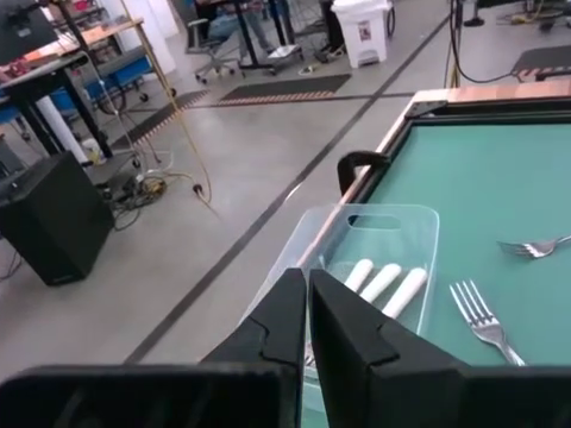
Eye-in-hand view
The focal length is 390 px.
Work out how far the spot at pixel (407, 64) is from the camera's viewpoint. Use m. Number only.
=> 3.42
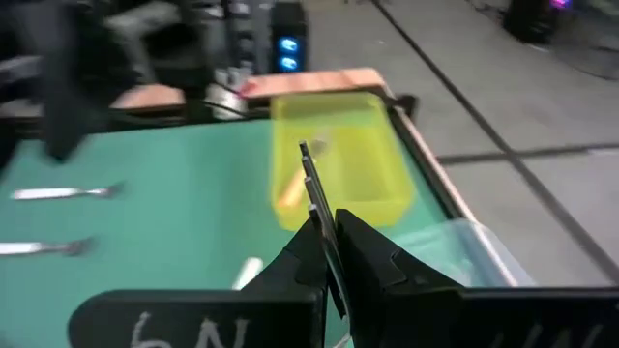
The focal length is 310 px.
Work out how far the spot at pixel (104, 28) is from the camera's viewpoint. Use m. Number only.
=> 0.16
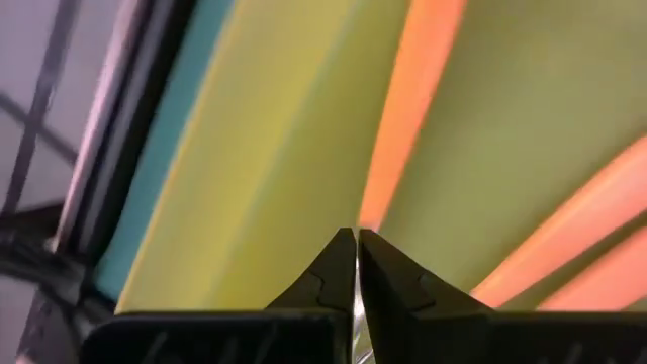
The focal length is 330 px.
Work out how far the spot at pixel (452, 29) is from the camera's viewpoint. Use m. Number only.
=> 0.13
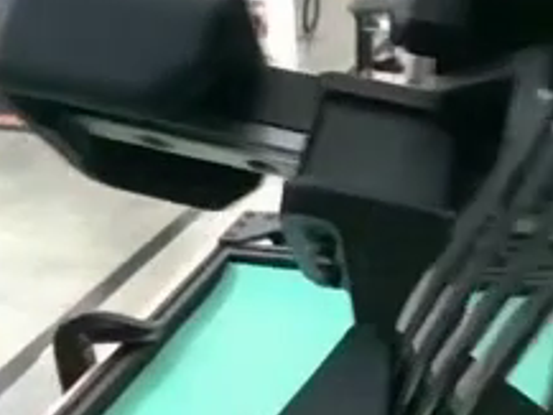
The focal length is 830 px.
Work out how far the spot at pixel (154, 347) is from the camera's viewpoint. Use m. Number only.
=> 0.61
